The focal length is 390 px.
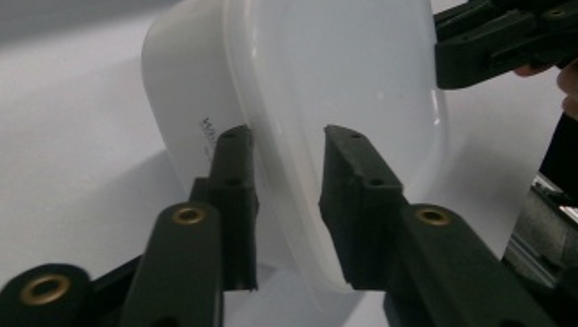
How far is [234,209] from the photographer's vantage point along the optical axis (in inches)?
3.02

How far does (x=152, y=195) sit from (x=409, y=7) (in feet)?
0.448

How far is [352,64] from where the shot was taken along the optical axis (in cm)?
13.9

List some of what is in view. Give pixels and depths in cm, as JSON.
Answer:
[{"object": "container", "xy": [313, 99], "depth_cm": 12.4}]

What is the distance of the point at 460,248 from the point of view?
0.218 feet

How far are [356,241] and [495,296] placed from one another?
30 millimetres

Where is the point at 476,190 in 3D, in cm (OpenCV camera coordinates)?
(13.3, 1.9, 28.2)

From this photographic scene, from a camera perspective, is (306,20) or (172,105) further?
(172,105)

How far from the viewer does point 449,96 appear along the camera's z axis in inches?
13.84

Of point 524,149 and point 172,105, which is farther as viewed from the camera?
point 524,149

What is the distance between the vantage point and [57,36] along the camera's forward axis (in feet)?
0.649

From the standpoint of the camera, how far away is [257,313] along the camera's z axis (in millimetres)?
160

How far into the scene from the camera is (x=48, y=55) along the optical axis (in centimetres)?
18.9

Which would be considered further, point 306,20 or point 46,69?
point 46,69

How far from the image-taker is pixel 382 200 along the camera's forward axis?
7.8cm

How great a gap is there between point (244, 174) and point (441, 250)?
4.0cm

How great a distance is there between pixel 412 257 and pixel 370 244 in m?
0.016

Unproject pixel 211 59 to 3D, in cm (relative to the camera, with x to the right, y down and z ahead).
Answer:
(-2.3, -3.1, 11.2)
